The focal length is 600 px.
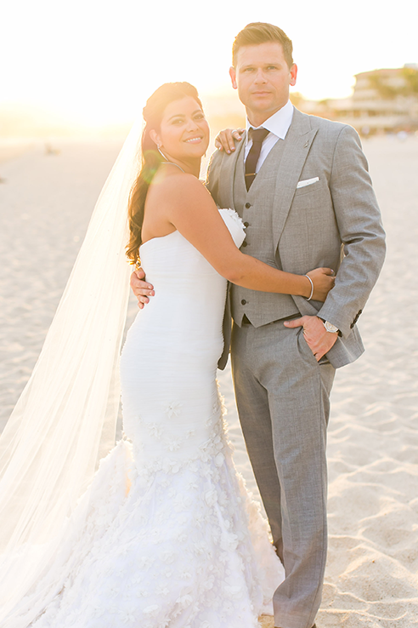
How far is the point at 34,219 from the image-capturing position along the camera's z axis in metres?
14.9

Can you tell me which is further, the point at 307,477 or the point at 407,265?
the point at 407,265

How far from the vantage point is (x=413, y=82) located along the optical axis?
262 feet

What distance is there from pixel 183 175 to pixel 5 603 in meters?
2.06

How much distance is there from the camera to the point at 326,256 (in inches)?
103

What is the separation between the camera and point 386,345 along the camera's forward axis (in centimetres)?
659

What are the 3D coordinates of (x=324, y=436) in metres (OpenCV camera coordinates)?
(0.51, 0.53, 2.63)

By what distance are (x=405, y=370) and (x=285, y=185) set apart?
12.7 ft

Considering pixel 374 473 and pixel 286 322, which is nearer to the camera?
pixel 286 322

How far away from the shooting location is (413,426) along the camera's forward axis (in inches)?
187

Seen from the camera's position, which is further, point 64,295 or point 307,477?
point 64,295

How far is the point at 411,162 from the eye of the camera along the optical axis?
2859 cm

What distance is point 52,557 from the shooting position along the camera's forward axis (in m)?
2.79

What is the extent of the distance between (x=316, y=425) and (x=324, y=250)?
754 millimetres

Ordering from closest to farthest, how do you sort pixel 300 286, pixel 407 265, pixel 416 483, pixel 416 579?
pixel 300 286 < pixel 416 579 < pixel 416 483 < pixel 407 265

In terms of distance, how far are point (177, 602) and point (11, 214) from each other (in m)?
14.7

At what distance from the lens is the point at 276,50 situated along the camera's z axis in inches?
102

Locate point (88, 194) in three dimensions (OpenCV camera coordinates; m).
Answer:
(-3.91, -3.88, 19.71)

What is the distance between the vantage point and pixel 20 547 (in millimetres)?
2826

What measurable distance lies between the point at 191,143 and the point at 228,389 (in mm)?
3492

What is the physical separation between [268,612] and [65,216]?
44.5ft

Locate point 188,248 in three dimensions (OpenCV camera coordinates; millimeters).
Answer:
(-92, -293, 2688)

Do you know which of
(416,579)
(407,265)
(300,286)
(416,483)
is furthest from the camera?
(407,265)
